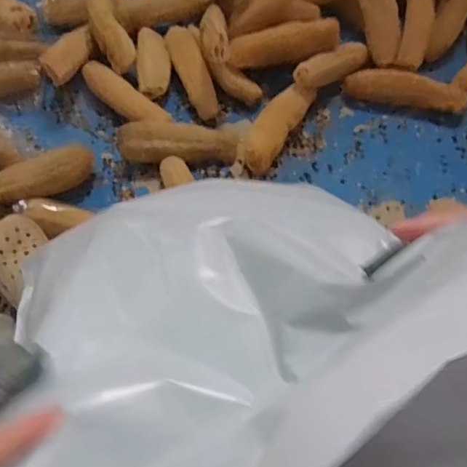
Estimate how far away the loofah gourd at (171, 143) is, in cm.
99.0
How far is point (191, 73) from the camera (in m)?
1.022
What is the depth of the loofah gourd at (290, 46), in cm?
100.7
